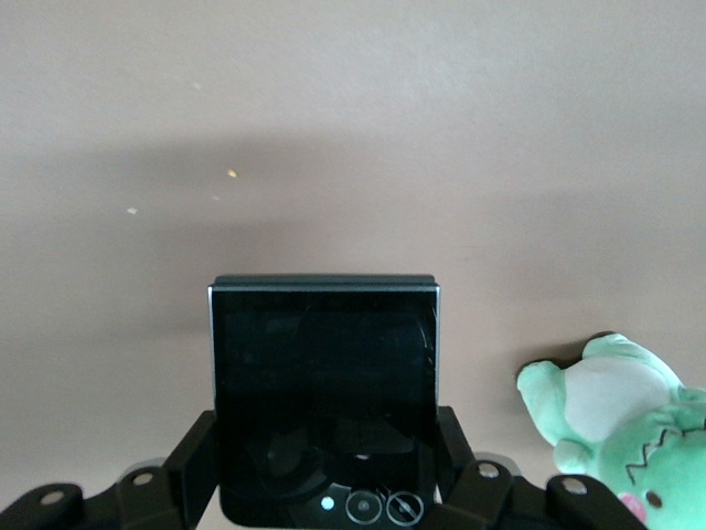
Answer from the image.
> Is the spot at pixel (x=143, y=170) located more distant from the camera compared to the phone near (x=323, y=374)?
yes
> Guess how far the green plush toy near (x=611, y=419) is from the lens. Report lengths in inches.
11.5in from the camera.
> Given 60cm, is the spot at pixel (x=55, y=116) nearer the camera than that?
yes
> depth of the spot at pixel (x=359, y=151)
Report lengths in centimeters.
It's about 31.3cm away.
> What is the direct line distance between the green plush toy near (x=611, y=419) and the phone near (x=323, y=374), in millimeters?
That's roughly 255mm.
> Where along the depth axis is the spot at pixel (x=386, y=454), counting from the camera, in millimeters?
Roughly 135mm.
